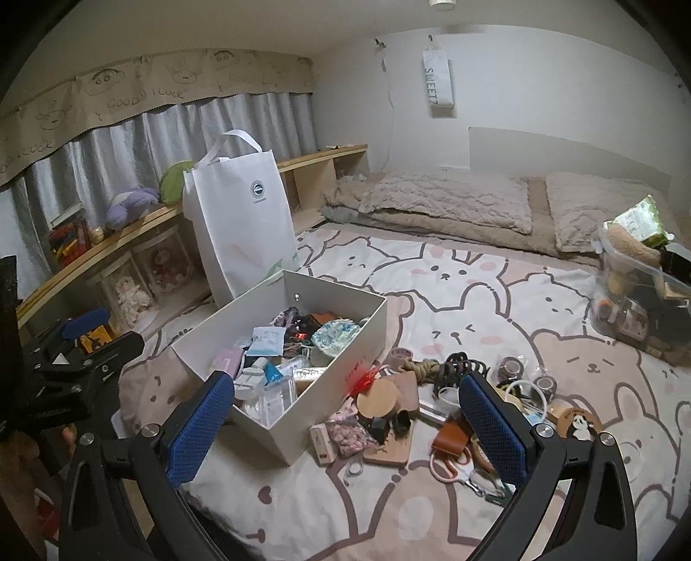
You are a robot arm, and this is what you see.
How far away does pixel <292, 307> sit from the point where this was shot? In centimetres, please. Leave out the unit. 58.3
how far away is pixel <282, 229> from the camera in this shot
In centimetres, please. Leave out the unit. 69.7
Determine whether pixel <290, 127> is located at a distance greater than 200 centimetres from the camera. no
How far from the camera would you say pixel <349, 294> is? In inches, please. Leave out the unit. 20.4
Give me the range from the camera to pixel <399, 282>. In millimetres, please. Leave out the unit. 705
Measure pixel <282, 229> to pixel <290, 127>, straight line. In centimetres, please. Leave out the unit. 87.3
